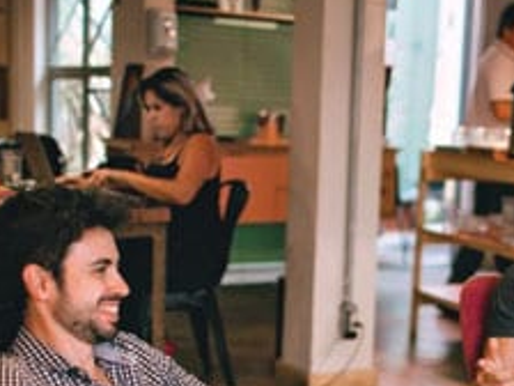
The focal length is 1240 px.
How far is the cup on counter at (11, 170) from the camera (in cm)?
494.9
